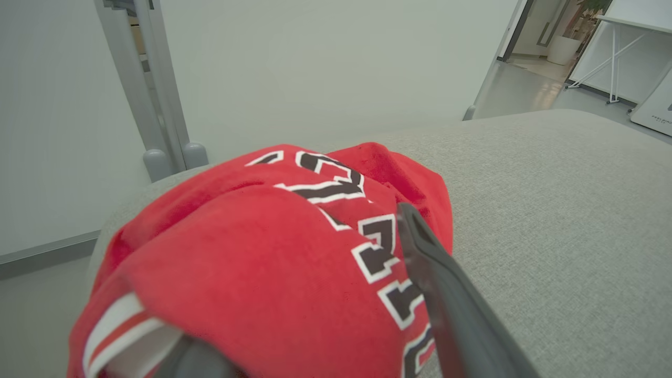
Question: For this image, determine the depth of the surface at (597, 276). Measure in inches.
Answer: Approximately 7.2 inches

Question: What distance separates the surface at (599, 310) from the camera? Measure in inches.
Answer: Approximately 6.4 inches

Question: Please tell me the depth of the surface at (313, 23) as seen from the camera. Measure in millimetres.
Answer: Approximately 482 millimetres

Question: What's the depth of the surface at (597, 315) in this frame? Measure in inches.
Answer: Approximately 6.2 inches

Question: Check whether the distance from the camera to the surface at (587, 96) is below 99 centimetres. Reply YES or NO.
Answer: NO

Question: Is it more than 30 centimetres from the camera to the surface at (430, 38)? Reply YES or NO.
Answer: YES

